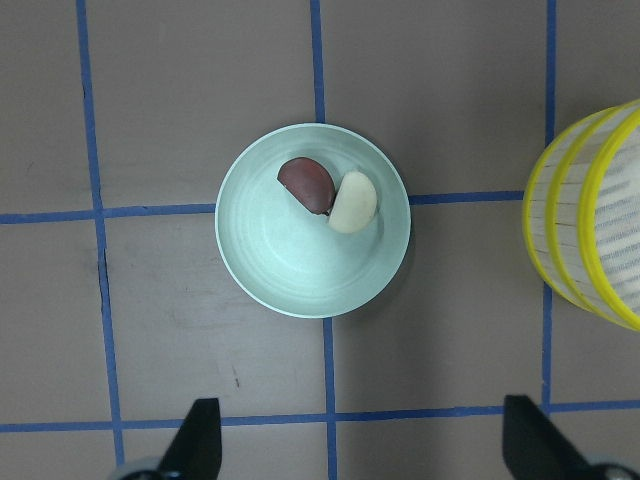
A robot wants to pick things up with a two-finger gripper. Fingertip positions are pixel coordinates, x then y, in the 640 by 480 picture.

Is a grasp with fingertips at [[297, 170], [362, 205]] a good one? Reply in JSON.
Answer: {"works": false, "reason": "too_narrow"}

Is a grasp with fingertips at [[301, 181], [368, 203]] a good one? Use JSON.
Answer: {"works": false, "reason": "too_narrow"}

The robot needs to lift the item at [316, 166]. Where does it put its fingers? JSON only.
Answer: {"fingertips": [[304, 214], [356, 161]]}

